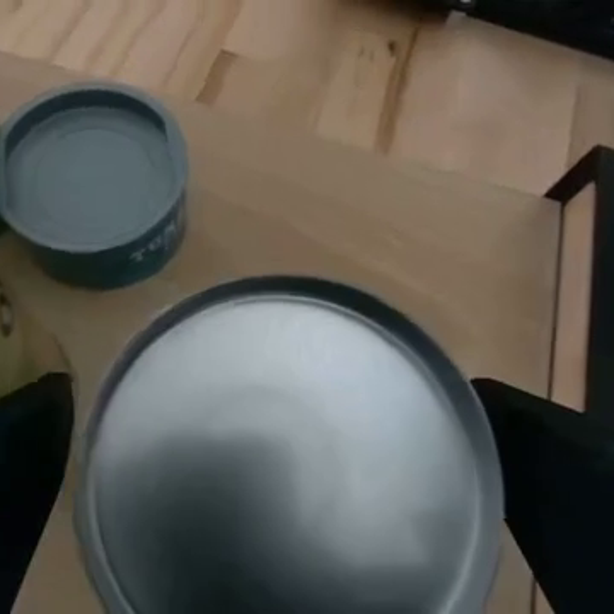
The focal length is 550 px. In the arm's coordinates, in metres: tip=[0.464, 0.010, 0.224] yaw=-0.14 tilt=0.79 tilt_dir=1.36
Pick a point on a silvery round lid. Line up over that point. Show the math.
Silvery round lid: at (290, 486)
Going straight down, the gripper lands at: (283, 408)
Offset right in the image ≈ -0.002 m
Offset up in the image ≈ -0.017 m
Image right, in the arm's axes = (cos(yaw), sin(yaw)) = (cos(-0.14), sin(-0.14)) = (0.990, -0.140)
Image up, in the arm's axes = (-sin(yaw), cos(yaw)) = (0.140, 0.990)
Move = offset right × image right + offset up × image up = -0.002 × (0.990, -0.140) + (-0.017) × (0.140, 0.990) = (-0.004, -0.017) m
Target = tip + move = (0.464, 0.010) + (-0.004, -0.017) = (0.460, -0.007) m
Distance to move = √((-0.004)² + (-0.017)²) = 0.017 m
Lined up before the move (within 0.02 m)? 0.017 < 0.02, so yes
